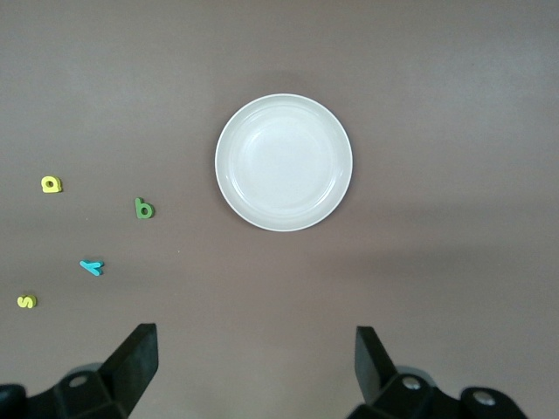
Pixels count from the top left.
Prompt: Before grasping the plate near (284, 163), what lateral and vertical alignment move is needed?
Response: Needs 18 millimetres right and 90 millimetres up to point at the plate.

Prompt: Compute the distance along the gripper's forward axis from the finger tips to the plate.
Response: Still 356 millimetres.

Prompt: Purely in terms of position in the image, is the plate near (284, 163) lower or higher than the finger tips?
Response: The plate near (284, 163) is higher in the image.

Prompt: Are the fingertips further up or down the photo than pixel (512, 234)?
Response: The fingertips are further down in the photo.

